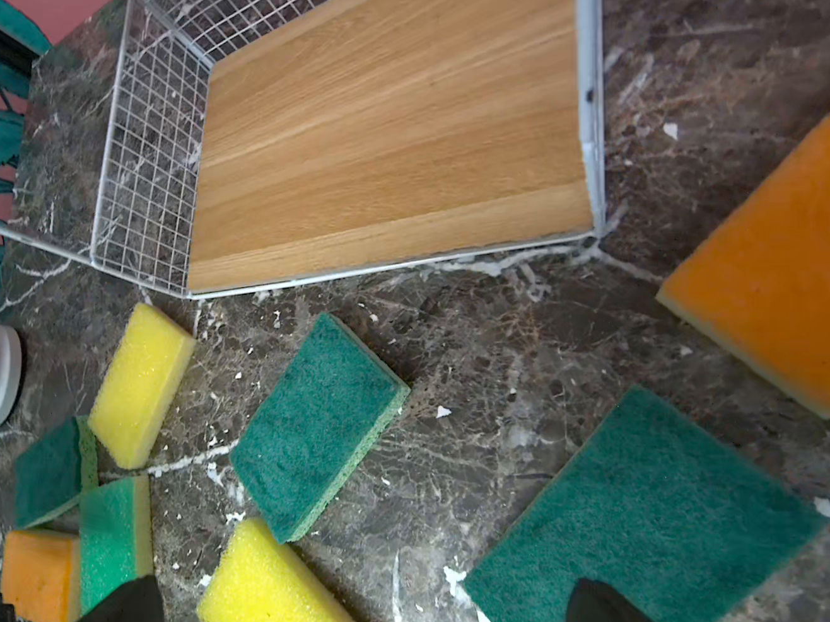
Since the dark green sponge @ (x=658, y=516) won't move, the squeezed orange sponge @ (x=826, y=282) must go to the left in the image to meet it.
In image terms, the vertical direction the small green sponge @ (x=338, y=396) must move to reach the dark green sponge @ (x=658, y=516) is down.
Left/right direction to push the squeezed orange sponge @ (x=826, y=282) to the small green sponge @ (x=338, y=396): left.
